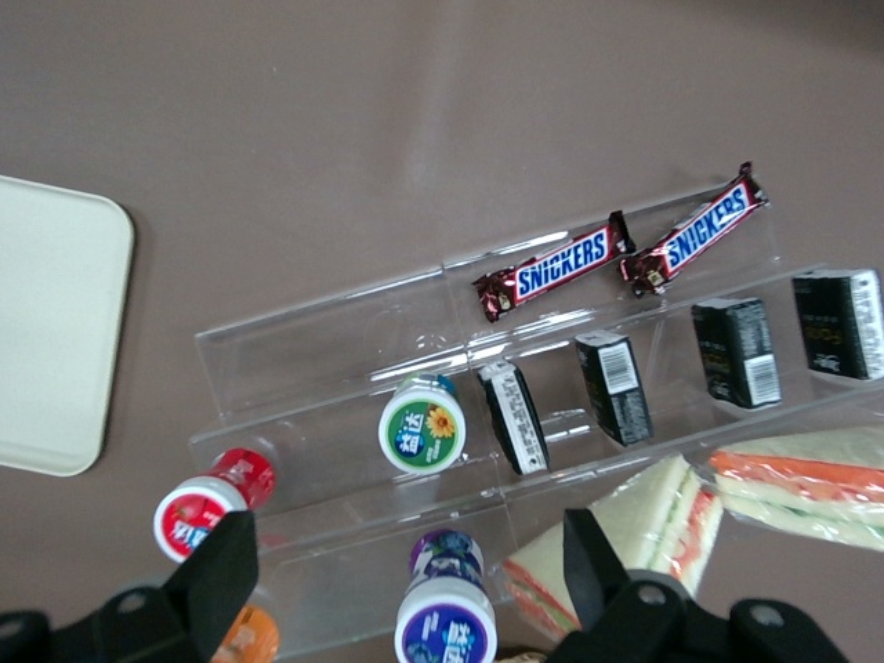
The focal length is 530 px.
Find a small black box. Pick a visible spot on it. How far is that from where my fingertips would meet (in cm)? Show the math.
Where the fingertips would meet: at (414, 515), depth: about 15.5 cm
Small black box: at (612, 379), depth: about 35.9 cm
Ahead = object depth - fingertip depth = 35.9 - 15.5 = 20.4 cm
Right of the fingertips: about 12.1 cm
Down from the fingertips: about -2.2 cm
Total distance = sqrt(ahead^2 + right^2 + down^2) = sqrt(20.4^2 + 12.1^2 + (-2.2)^2) = 23.8 cm
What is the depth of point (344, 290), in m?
0.493
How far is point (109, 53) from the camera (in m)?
0.478
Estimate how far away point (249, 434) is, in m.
0.502
